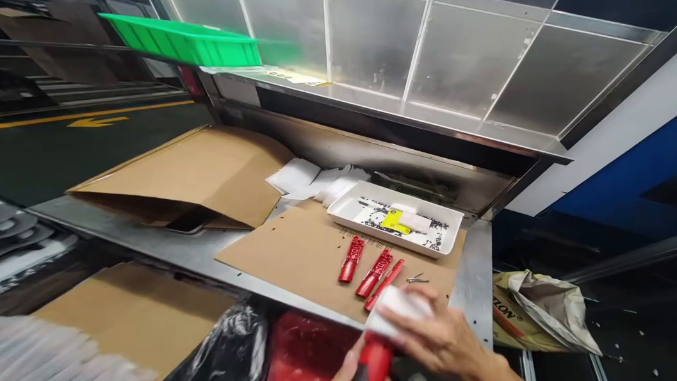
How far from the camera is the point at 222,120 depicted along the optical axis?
0.963m

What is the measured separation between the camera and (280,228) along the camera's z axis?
0.665m

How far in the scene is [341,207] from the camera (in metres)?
0.646

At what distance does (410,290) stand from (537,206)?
2.171 feet

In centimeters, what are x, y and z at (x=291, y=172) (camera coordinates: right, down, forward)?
(-15.5, -8.5, 83.3)

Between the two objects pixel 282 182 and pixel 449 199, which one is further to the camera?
pixel 282 182

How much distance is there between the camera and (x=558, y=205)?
0.527 meters

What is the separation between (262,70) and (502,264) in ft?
5.053

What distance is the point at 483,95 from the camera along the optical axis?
0.422 metres

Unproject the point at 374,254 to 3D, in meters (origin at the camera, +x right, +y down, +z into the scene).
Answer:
(0.096, 0.230, 0.556)

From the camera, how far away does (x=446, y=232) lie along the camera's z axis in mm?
607

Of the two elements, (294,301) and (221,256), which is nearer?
(294,301)

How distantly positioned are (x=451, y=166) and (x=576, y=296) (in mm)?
875

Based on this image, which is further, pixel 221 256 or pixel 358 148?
pixel 358 148

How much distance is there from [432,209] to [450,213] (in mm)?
57

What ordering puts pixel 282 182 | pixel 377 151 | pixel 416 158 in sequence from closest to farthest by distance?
pixel 416 158 → pixel 377 151 → pixel 282 182

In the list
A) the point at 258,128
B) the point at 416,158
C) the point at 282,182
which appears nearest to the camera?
the point at 416,158

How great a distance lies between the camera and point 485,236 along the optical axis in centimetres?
60.1

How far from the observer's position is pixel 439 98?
0.478m

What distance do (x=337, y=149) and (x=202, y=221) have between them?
0.480 metres

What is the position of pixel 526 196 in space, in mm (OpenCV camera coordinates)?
(583, 19, 522)

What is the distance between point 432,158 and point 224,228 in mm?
659

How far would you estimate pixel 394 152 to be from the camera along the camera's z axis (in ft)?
2.211
